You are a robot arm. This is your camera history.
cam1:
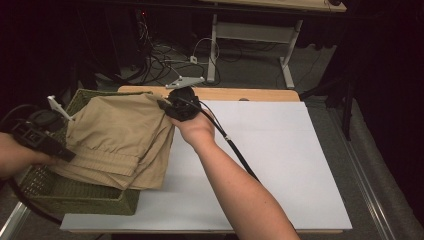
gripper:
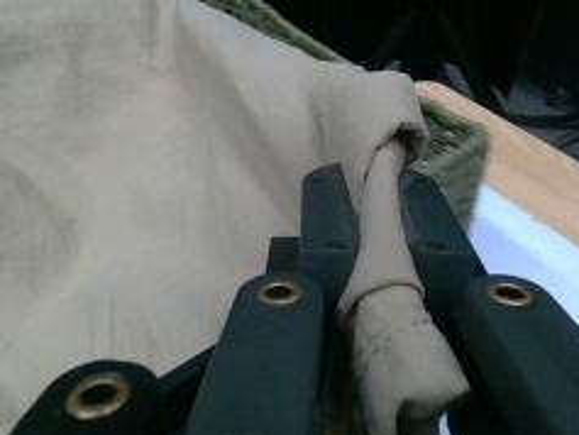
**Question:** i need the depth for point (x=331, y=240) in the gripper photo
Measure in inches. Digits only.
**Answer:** 3.3

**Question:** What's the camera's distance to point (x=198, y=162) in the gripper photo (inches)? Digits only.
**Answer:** 7.6

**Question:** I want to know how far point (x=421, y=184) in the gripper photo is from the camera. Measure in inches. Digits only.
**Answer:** 3.8

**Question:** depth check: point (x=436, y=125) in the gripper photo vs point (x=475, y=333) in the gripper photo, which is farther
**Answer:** point (x=436, y=125) in the gripper photo

